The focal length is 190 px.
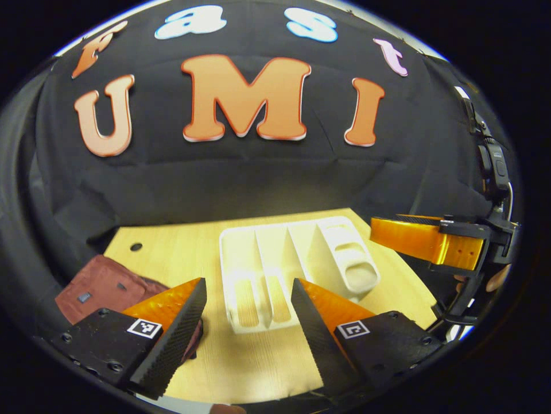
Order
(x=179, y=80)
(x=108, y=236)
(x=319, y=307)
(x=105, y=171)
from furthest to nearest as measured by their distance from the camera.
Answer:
(x=108, y=236) → (x=105, y=171) → (x=179, y=80) → (x=319, y=307)

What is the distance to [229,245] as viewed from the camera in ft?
1.46

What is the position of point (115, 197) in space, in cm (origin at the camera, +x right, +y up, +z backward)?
(-62.9, 5.1, -52.7)

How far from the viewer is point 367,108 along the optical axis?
0.53 m

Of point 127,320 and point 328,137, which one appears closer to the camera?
point 127,320

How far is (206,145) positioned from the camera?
0.50 meters

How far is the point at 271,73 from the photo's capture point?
1.300 ft

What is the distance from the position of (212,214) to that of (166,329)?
66.5 centimetres

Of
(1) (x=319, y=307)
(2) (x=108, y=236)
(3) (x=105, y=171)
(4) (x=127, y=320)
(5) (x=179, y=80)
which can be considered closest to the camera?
(4) (x=127, y=320)

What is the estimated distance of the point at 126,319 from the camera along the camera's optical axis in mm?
52

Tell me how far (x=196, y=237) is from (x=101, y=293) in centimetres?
44.2

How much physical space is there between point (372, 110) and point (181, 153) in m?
0.70

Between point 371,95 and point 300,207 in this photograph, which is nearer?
point 371,95

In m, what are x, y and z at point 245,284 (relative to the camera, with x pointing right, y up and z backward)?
(-0.079, -0.249, -0.475)

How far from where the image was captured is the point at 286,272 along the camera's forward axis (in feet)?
1.72

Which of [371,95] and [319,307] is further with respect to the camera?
[371,95]

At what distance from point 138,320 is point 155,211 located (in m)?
0.69

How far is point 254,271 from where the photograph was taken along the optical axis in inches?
20.15

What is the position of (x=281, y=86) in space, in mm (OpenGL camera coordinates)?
(36, 393, -426)

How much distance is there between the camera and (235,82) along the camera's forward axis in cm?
39.7

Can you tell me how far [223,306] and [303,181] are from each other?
21.73 inches

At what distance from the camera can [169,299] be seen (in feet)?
0.31

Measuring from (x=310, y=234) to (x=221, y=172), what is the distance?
0.36 meters
